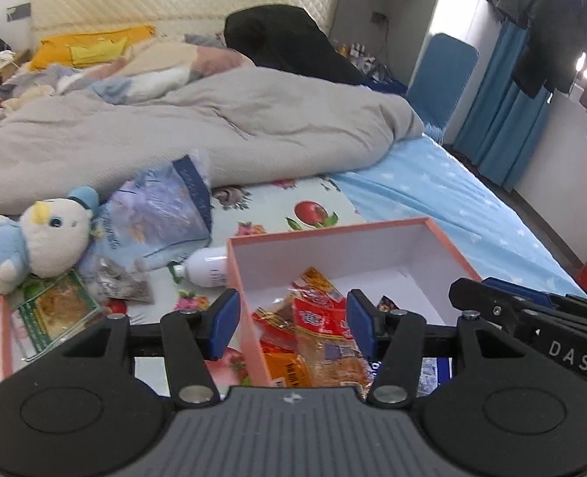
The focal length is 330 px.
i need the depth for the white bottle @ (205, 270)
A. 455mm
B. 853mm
A. 455mm
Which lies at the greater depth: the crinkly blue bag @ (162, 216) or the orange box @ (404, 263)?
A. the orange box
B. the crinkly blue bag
A. the orange box
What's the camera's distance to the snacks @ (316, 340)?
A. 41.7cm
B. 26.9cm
A. 41.7cm
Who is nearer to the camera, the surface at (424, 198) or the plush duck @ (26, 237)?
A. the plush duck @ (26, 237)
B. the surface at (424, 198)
A. the plush duck @ (26, 237)
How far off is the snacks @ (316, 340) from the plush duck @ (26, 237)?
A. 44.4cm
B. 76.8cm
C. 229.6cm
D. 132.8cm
A. 44.4cm
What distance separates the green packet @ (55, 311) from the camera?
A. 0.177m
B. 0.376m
B. 0.376m
